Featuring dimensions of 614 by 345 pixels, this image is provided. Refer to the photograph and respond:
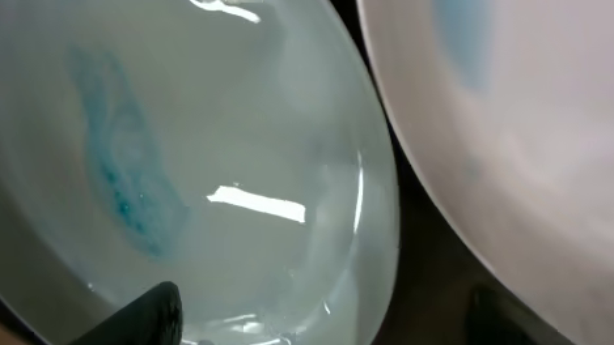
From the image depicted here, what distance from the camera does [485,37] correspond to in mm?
96

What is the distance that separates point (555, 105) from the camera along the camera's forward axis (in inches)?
3.81

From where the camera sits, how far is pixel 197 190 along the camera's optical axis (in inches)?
5.63

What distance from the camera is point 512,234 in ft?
0.335

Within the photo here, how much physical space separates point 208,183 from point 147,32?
0.165 ft

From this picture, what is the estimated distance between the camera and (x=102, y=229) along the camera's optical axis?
0.552 ft

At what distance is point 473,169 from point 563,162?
0.071 ft

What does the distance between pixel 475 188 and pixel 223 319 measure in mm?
106

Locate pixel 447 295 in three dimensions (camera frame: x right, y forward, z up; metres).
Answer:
(0.043, 0.130, -0.038)

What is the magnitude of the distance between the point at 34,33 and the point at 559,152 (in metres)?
0.164

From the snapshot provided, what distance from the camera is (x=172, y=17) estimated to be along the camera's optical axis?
0.398 ft

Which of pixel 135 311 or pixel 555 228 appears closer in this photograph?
pixel 135 311

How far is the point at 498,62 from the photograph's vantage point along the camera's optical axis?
98mm

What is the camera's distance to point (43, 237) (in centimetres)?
17.8

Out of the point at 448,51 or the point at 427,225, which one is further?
the point at 427,225

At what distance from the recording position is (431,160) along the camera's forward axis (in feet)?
0.331

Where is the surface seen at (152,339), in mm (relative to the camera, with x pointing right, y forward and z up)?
(-29, 82, -31)

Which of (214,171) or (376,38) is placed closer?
(376,38)

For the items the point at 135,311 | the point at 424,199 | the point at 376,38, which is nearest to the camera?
the point at 135,311

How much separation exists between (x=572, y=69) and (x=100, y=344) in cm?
10.7

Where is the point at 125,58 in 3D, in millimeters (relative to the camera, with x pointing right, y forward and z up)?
(-57, 133, 36)

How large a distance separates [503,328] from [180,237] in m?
0.112

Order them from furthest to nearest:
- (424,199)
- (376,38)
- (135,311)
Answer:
(424,199)
(376,38)
(135,311)
